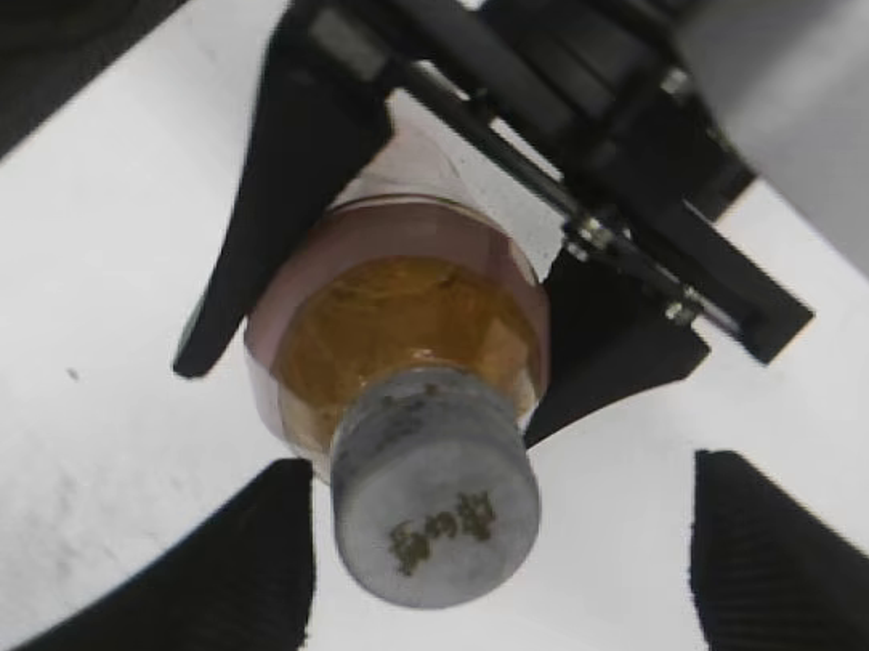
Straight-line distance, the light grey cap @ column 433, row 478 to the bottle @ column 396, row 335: 3.7cm.
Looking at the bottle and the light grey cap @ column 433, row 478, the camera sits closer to the light grey cap.
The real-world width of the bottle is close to 5.8cm.
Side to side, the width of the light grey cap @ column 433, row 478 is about 2.8cm.
